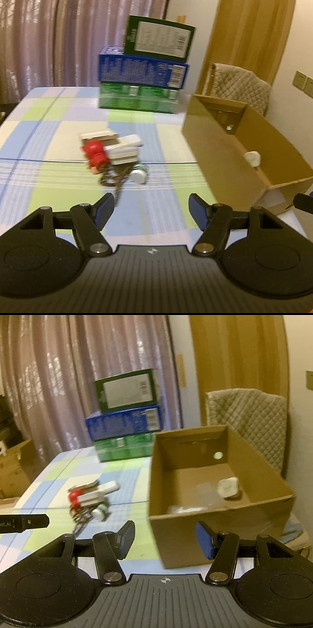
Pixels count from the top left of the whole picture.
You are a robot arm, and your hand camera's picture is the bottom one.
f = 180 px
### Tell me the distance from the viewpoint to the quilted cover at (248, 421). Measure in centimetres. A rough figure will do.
Roughly 72 centimetres.

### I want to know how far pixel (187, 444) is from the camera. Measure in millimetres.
Roughly 509 millimetres.

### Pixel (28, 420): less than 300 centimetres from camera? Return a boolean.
True

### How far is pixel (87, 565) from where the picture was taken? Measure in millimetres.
Roughly 297 millimetres.

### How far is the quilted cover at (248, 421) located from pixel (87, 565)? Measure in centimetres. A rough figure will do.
Roughly 80 centimetres.

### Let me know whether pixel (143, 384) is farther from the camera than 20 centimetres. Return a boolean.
True

